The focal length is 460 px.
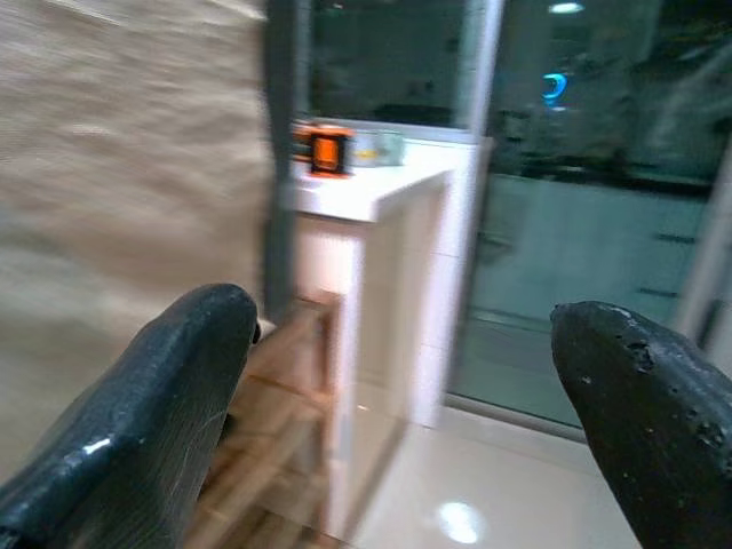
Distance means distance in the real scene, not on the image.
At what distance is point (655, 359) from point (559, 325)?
2.8 cm

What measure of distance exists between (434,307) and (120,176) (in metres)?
0.90

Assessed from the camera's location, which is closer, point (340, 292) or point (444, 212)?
point (340, 292)

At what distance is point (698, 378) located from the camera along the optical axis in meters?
0.06

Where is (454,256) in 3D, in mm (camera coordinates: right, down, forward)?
(206, -33, 1085)

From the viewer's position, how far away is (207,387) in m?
0.08

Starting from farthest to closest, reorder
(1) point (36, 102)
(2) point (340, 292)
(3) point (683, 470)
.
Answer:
(2) point (340, 292) > (1) point (36, 102) > (3) point (683, 470)

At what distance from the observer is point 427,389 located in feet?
3.98

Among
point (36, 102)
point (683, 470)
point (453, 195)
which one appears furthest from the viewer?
point (453, 195)

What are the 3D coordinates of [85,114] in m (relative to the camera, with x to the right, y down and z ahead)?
(-0.174, -0.096, 0.283)

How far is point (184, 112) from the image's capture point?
354 millimetres

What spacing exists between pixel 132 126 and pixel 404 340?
79.2 centimetres

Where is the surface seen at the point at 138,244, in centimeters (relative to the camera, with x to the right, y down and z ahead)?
(-16.7, -1.9, 33.7)

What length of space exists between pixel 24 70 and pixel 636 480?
0.32 metres

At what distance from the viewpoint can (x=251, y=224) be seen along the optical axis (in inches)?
18.54

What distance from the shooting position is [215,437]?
0.09 meters

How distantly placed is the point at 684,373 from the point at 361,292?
2.248 ft

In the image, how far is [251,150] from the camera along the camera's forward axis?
443mm

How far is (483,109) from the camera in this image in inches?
43.72

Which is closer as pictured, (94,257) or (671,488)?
(671,488)

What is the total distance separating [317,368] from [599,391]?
69.3cm

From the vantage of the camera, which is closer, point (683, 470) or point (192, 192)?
point (683, 470)

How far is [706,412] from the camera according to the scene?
0.06m
